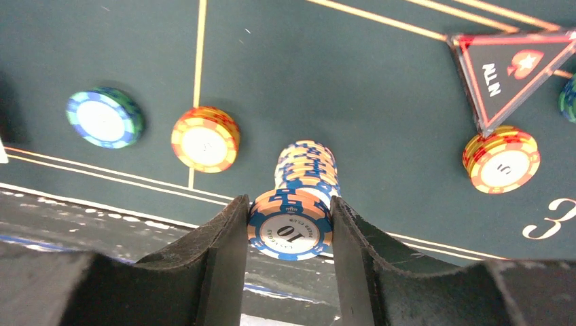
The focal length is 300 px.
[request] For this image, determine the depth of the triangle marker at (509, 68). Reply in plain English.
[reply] Close to 16.0cm.
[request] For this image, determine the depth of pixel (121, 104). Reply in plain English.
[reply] Close to 18.2cm.
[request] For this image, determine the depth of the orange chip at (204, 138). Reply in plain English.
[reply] Close to 18.2cm.
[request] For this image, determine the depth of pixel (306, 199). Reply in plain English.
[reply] Close to 13.2cm.
